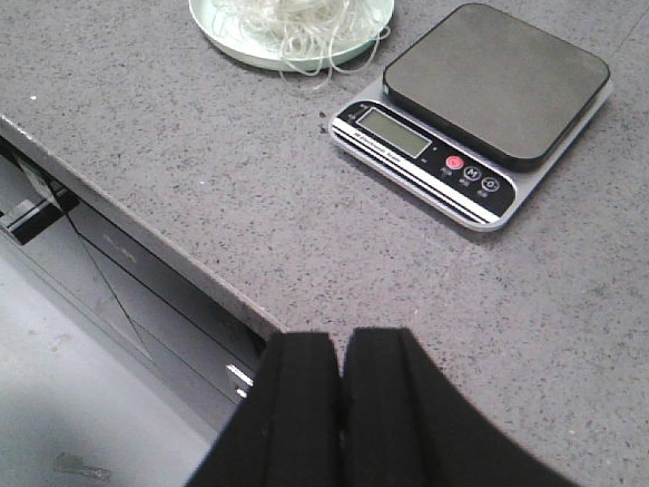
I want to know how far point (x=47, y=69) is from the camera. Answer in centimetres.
45.3 centimetres
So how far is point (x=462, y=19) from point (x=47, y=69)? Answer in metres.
0.347 metres
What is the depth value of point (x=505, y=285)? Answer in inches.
14.1 inches
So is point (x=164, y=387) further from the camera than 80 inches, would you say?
no
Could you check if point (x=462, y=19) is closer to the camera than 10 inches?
no
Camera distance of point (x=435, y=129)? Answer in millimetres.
402 millimetres
